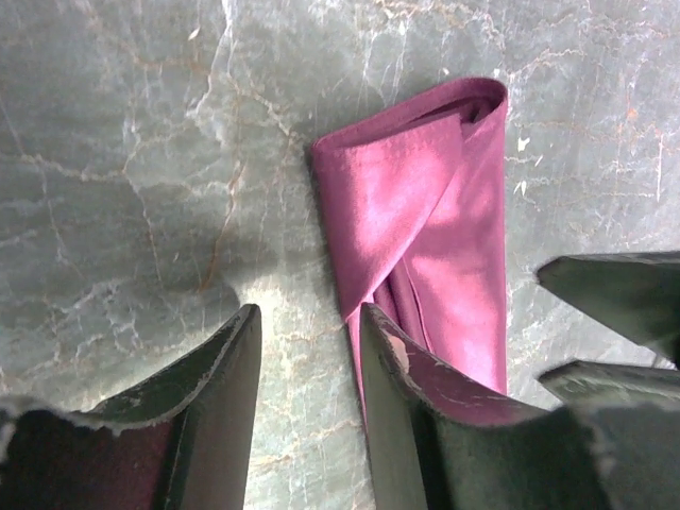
Looking down the gripper's axis, the fingertips are behind the cloth located at (408, 167) by 44 millimeters.
In this image, the cloth located at (408, 167) sits on the gripper's right.
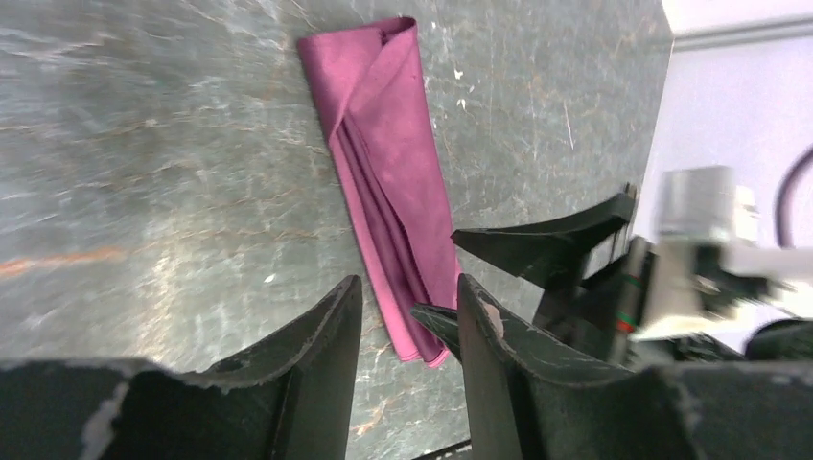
Looking down the gripper's axis, the fingertips are behind the cloth located at (360, 61) by 159 millimeters.
In this image, the cloth located at (360, 61) sits on the gripper's left.
